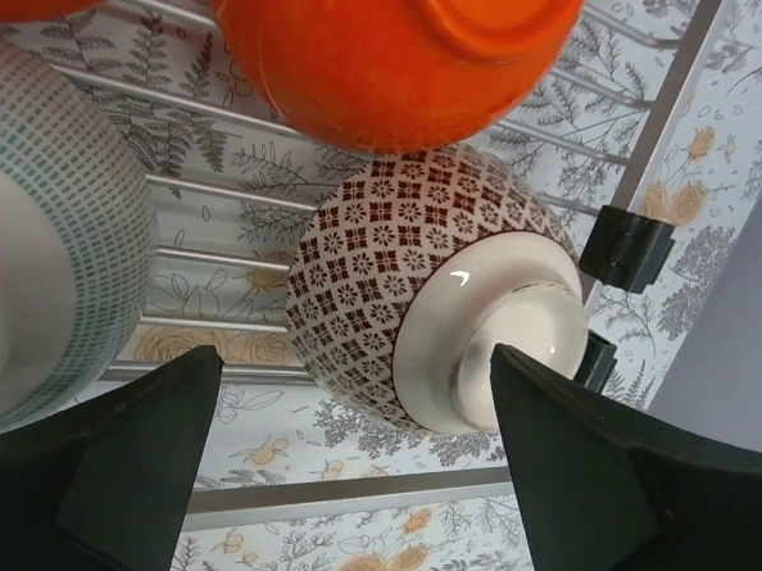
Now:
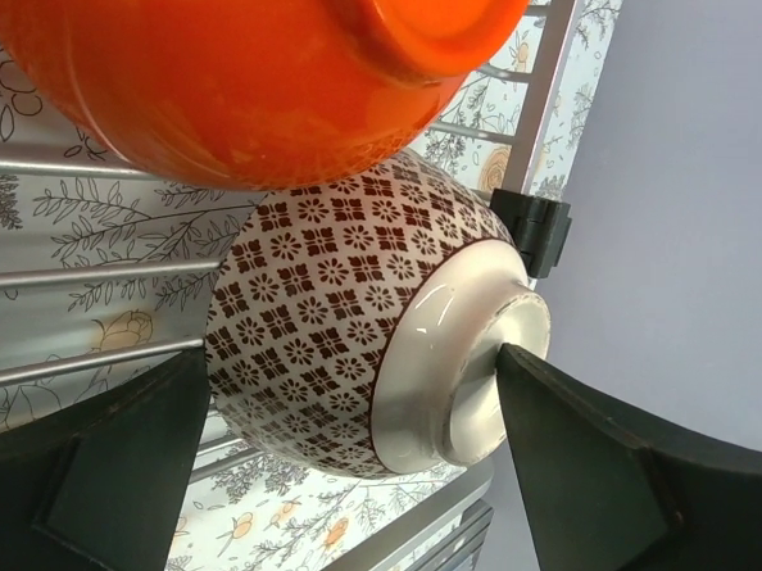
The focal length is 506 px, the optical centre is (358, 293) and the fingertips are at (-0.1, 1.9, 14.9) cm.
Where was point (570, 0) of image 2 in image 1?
[703, 28]
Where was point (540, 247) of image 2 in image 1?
[635, 261]
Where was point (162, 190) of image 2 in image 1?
[320, 163]
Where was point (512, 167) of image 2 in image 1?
[623, 186]
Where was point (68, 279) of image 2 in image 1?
[243, 215]
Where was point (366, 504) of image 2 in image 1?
[452, 506]
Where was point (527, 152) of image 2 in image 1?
[639, 171]
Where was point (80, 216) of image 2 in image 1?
[260, 171]
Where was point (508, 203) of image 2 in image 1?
[613, 218]
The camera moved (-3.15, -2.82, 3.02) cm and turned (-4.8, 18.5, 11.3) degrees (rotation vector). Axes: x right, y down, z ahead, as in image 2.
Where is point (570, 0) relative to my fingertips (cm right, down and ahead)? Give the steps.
Same point in image 1: (703, 28)
Lens distortion: small
With the camera's turn undone = (703, 28) rotated by (4.8, -18.5, -11.3) degrees = (458, -32)
Shift in x = 458 - 570 = -112 px
Pixels from centre = 458 - 358 = 100 px
Depth = (focal length * move right - pixels from centre * move ahead) / shift = (506 * (-3.15) - 100 * 3.02) / (-112) = (-1593.9 - 302) / (-112) = -1895.9 / (-112) = 16.9 cm
Right of the camera: about 7.2 cm
Down from the camera: about -9.9 cm
Offset = (right, down, depth) - fingertips = (7.2, -9.9, 16.9) - (-0.1, 1.9, 14.9) = (7.3, -11.8, 2.0) cm
Between the fingers? no
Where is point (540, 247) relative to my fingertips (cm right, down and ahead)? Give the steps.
Same point in image 1: (635, 261)
Lens distortion: small
With the camera's turn undone = (635, 261) rotated by (4.8, -18.5, -11.3) degrees = (438, 190)
Shift in x = 438 - 540 = -102 px
Pixels from centre = 438 - 358 = 80 px
Depth = (focal length * move right - pixels from centre * move ahead) / shift = (506 * (-3.15) - 80 * 3.02) / (-102) = (-1593.9 - 241.6) / (-102) = -1835.5 / (-102) = 18.0 cm
Right of the camera = (x - centre x) * depth / focal length = (540 - 358) * 18.0 / 506 = 6.5 cm
Down from the camera = (y - centre y) * depth / focal length = (247 - 293) * 18.0 / 506 = -1.6 cm
Offset = (right, down, depth) - fingertips = (6.5, -1.6, 18.0) - (-0.1, 1.9, 14.9) = (6.6, -3.5, 3.1) cm
Between the fingers? no
